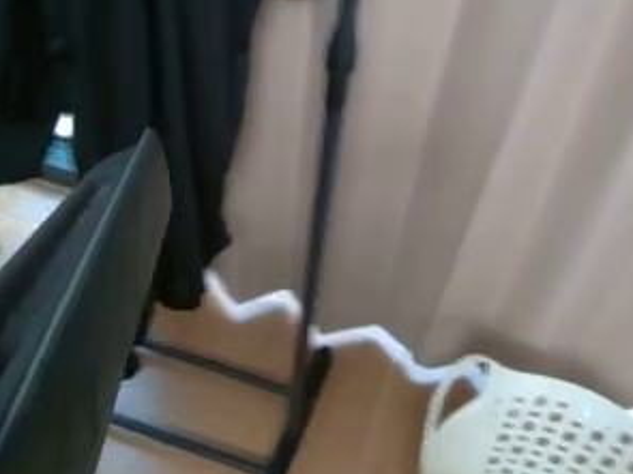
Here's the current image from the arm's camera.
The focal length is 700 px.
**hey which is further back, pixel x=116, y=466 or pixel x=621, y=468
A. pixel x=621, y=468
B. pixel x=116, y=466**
B

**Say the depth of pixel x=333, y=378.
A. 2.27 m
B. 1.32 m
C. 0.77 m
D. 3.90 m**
B

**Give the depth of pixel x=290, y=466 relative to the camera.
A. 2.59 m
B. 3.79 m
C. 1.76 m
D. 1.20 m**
D

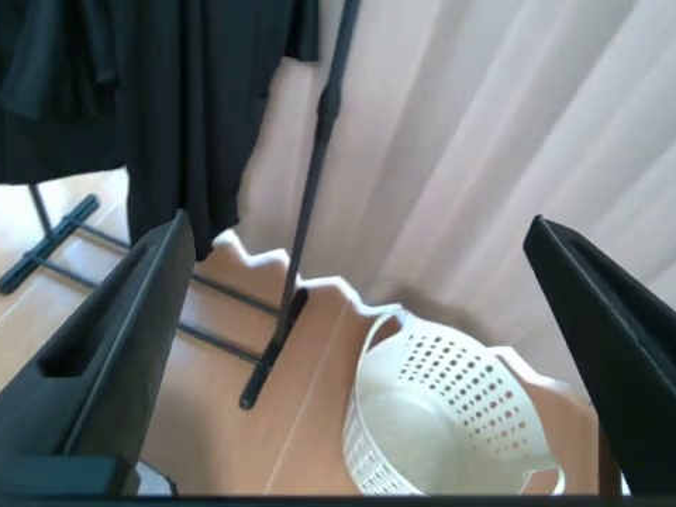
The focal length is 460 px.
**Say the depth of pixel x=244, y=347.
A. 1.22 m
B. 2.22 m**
A

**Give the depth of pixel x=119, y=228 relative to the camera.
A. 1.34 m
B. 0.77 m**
A

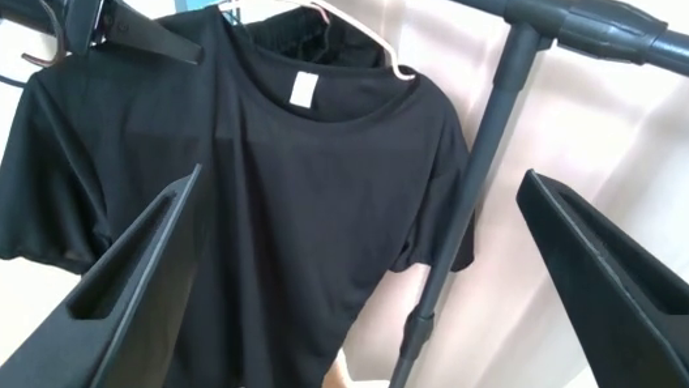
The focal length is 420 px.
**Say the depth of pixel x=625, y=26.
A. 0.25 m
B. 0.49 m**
A

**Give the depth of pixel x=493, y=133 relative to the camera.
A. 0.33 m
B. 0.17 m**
A

